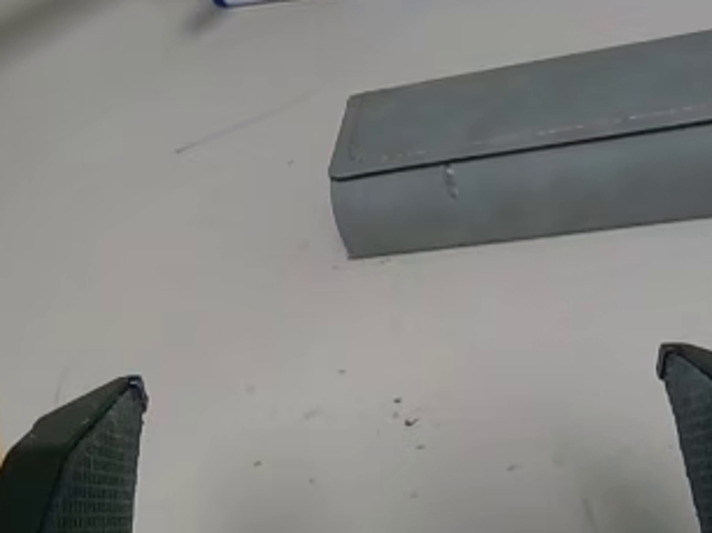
real distance point 554,19 to point 634,105 = 11.7 cm
3D dist point 80,434 to point 345,364 = 12.9 cm
nearest to cam (point 80,434|point 345,364) = point 80,434
